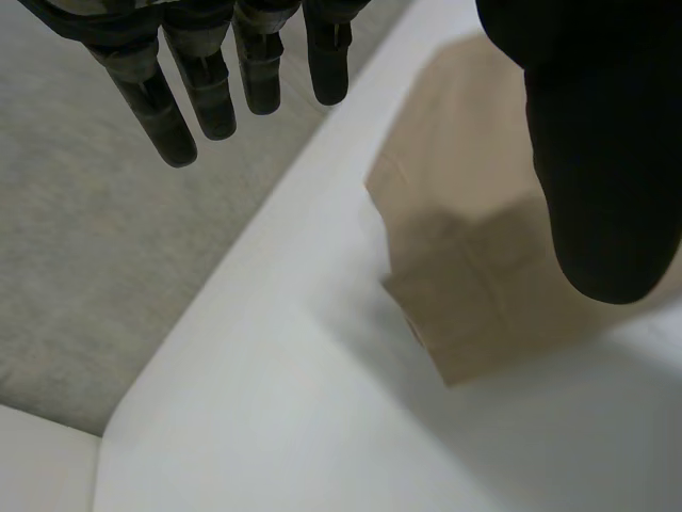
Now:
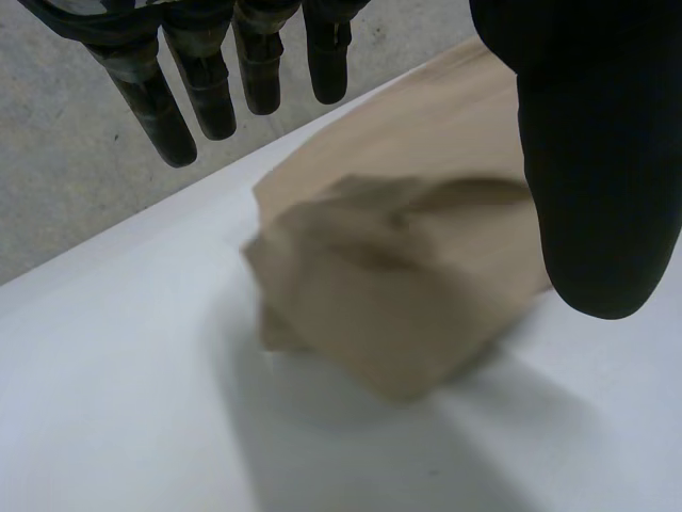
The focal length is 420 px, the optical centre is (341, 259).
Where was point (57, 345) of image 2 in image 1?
[243, 393]
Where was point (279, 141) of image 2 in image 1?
[330, 119]
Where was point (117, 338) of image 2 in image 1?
[298, 368]
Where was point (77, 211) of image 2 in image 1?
[183, 266]
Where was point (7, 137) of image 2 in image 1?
[102, 226]
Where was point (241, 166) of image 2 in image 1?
[308, 160]
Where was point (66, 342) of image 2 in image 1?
[250, 388]
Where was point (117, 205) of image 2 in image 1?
[213, 245]
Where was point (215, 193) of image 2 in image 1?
[300, 197]
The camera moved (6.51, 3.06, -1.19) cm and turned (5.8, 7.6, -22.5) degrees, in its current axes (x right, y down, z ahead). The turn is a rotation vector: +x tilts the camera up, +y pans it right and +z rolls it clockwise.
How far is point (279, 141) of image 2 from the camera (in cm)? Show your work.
Same point in image 1: (330, 119)
Lens distortion: small
Corrected for the turn = (330, 119) rotated by (-5.8, -7.6, 22.5) degrees = (322, 159)
Parallax in x = 322 − 279 = 43 px
Pixels from centre = 322 − 341 = -19 px
Depth = (focal length × move right − pixels from centre × move ahead) ÷ parallax = (420 × 6.51 − (-19) × (-1.19)) ÷ 43 = (2734.2 − 22.61) ÷ 43 = 2711.59 ÷ 43 = 63.1 cm
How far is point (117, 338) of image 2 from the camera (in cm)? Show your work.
Same point in image 1: (298, 368)
Lens distortion: small
Corrected for the turn = (298, 368) rotated by (-5.8, -7.6, 22.5) degrees = (190, 380)
Parallax in x = 190 − 117 = 73 px
Pixels from centre = 190 − 341 = -151 px
Depth = (focal length × move right − pixels from centre × move ahead) ÷ parallax = (420 × 6.51 − (-151) × (-1.19)) ÷ 73 = (2734.2 − 179.69) ÷ 73 = 2554.51 ÷ 73 = 35.0 cm
